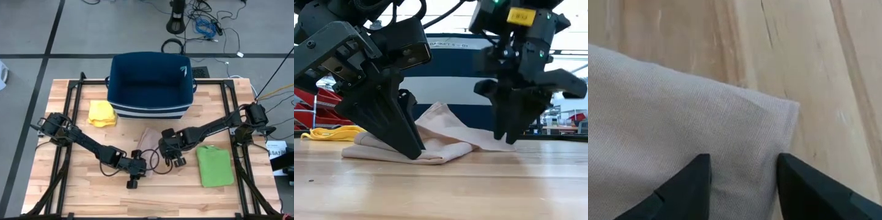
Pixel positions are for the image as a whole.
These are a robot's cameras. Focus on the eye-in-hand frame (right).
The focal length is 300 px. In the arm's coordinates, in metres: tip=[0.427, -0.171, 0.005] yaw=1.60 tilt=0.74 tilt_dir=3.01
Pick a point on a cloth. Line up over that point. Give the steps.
Cloth: pixel (635, 134)
Where the gripper would land: (744, 171)
Gap right in the image: about -0.043 m
Gap up in the image: about 0.014 m
Image right, in the arm's axes = (cos(yaw), sin(yaw)) = (cos(1.60), sin(1.60)) = (-0.029, 1.000)
Image up, in the arm's axes = (-sin(yaw), cos(yaw)) = (-1.000, -0.029)
Move = gap right * image right + gap up * image up = -0.043 * (-0.029, 1.000) + 0.014 * (-1.000, -0.029) = (-0.013, -0.043) m
Target = tip + move = (0.427, -0.171) + (-0.013, -0.043) = (0.414, -0.214) m
Distance to move = sqrt((-0.013)^2 + (-0.043)^2) = 0.045 m
Lined up already (within 0.02 m)? 0.045 >= 0.02, so no
